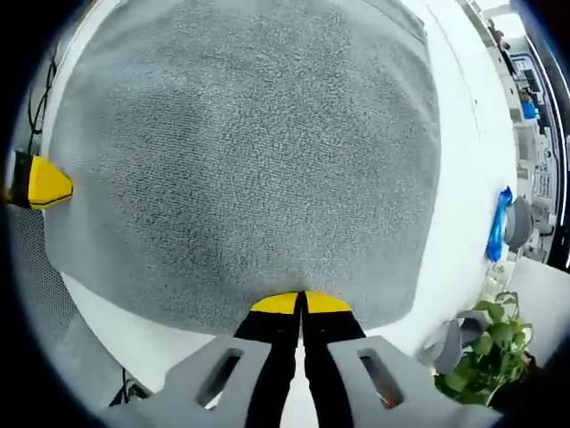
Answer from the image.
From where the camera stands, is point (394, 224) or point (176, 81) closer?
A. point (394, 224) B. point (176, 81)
B

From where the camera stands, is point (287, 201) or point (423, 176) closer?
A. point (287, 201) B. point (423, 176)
A

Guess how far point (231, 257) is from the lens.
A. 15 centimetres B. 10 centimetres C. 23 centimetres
B

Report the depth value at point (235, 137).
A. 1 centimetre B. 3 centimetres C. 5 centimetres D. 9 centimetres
D

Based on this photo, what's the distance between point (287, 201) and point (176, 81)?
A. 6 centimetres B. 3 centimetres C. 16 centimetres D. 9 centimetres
D

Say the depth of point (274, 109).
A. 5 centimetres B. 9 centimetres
B

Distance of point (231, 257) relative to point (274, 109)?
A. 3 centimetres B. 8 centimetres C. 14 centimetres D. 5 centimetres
B

